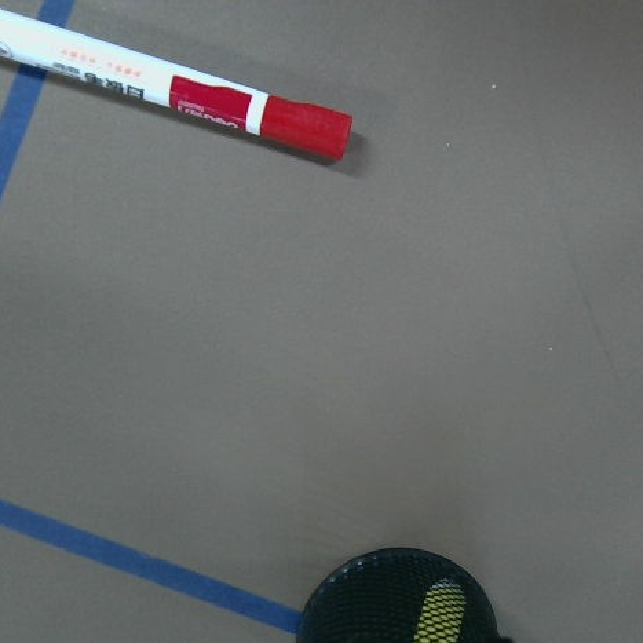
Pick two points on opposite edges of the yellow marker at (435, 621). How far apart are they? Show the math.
Real size ≈ 1.5 cm
Opposite edges: (420, 618), (460, 628)
Size in pixels = √((460 - 420)² + (628 - 618)²) = 41 px
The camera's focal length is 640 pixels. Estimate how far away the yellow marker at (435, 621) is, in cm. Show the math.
Depth = focal length · real size / size in pixels = 640 · 1.5 / 41 = 23.4 cm
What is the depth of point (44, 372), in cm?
24.1
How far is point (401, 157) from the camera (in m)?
0.242
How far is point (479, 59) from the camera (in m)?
0.241
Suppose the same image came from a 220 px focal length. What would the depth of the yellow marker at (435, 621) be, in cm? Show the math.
Depth = focal length · real size / size in pixels = 220 · 1.5 / 41 = 8.0 cm
